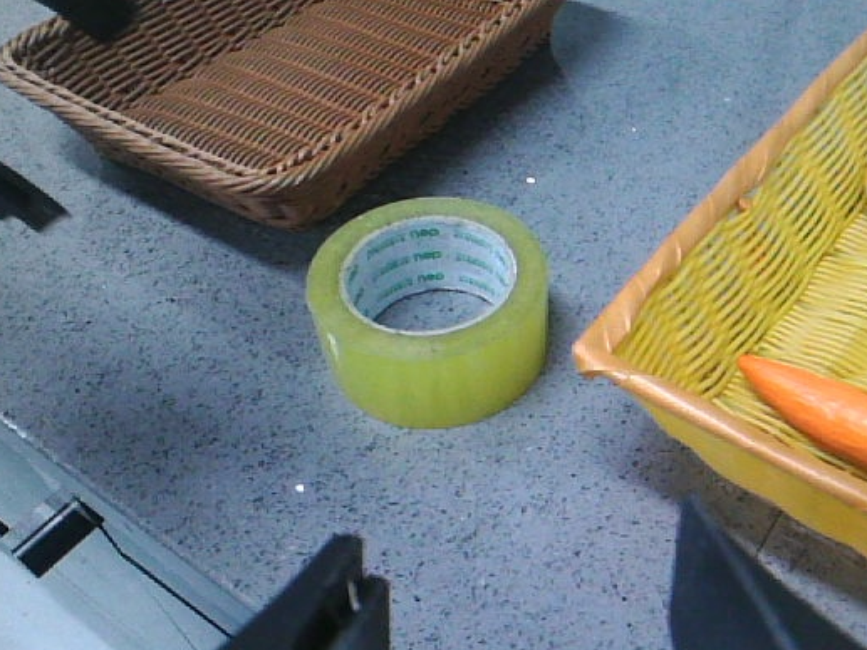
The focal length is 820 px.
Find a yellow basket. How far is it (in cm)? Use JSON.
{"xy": [783, 268], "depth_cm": 40.8}
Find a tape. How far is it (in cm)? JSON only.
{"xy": [436, 377], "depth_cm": 35.5}
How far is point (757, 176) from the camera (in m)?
0.402
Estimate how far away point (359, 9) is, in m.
0.630
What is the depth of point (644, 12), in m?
0.639
